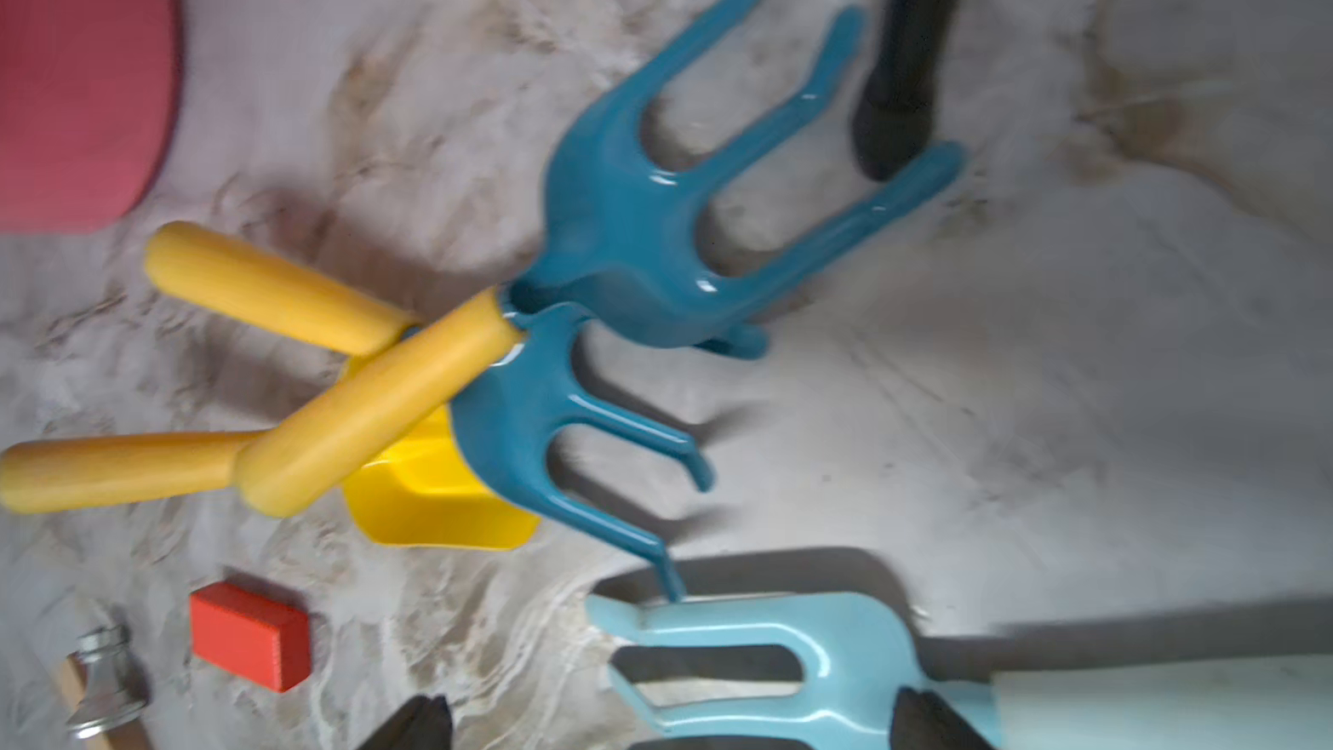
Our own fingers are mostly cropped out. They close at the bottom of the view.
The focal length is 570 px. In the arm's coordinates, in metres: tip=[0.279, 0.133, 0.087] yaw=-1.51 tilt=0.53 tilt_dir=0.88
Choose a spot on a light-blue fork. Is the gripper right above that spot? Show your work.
Light-blue fork: at (762, 717)
Where the gripper would land: (783, 558)
Gap right in the picture ≈ -0.002 m
Gap up in the picture ≈ -0.040 m
Picture right, in the arm's axes = (cos(yaw), sin(yaw)) = (cos(-1.51), sin(-1.51)) = (0.061, -0.998)
Picture up, in the arm's axes = (-sin(yaw), cos(yaw)) = (0.998, 0.061)
Move = gap right · picture right + gap up · picture up = -0.002 · (0.061, -0.998) + (-0.040) · (0.998, 0.061) = (-0.040, 0.000) m
Goal = tip + move = (0.279, 0.133) + (-0.040, 0.000) = (0.239, 0.133) m
Length of the move = √((-0.040)² + 0.000²) = 0.040 m
Lined up (within 0.02 m)? 0.040 ≥ 0.02, so no
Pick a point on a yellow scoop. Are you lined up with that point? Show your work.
Yellow scoop: at (438, 500)
Where the gripper would land: (783, 558)
Gap right in the picture ≈ -0.124 m
Gap up in the picture ≈ 0.004 m
Picture right, in the arm's axes = (cos(yaw), sin(yaw)) = (cos(-1.51), sin(-1.51)) = (0.061, -0.998)
Picture up, in the arm's axes = (-sin(yaw), cos(yaw)) = (0.998, 0.061)
Move = gap right · picture right + gap up · picture up = -0.124 · (0.061, -0.998) + 0.004 · (0.998, 0.061) = (-0.004, 0.124) m
Goal = tip + move = (0.279, 0.133) + (-0.004, 0.124) = (0.275, 0.257) m
Length of the move = √((-0.004)² + 0.124²) = 0.124 m
Lined up (within 0.02 m)? 0.124 ≥ 0.02, so no
